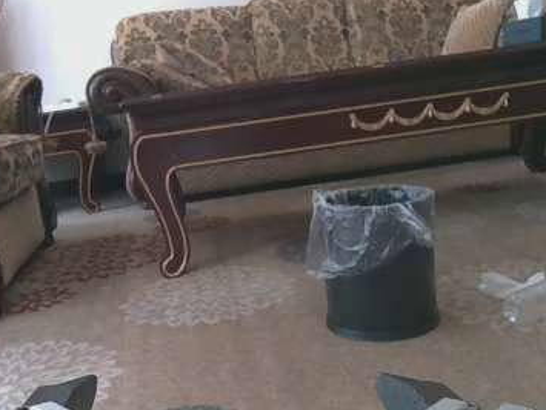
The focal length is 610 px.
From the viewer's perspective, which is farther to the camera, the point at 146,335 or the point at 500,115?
the point at 500,115

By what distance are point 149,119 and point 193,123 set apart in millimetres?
116

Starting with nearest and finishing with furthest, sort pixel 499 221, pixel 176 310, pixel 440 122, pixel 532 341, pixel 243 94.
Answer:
pixel 532 341, pixel 176 310, pixel 243 94, pixel 440 122, pixel 499 221

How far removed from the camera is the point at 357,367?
1.061m

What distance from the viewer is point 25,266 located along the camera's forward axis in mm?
2002

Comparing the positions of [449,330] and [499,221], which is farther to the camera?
[499,221]

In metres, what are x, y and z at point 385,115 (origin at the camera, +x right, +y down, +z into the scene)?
(0.305, -0.243, 1.735)

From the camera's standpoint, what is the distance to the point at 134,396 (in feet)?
3.339

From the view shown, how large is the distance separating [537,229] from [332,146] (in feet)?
2.080

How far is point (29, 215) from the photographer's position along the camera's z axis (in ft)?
6.547

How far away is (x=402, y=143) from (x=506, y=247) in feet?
4.277

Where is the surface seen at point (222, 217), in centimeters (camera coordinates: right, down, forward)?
(-20.9, 5.2, 246.7)

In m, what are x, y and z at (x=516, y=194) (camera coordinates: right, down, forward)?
(0.861, -0.034, 2.272)

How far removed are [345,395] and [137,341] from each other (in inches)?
19.91

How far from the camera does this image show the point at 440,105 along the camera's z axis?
5.766ft

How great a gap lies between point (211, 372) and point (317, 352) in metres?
0.204

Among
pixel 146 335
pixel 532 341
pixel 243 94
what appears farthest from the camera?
pixel 243 94

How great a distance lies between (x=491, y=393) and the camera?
93.4 centimetres

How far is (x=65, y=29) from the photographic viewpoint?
3475 millimetres

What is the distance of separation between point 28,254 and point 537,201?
1.688m

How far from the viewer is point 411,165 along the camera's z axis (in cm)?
300.1

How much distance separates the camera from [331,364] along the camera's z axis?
3.555ft

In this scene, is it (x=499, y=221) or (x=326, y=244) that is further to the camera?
(x=499, y=221)
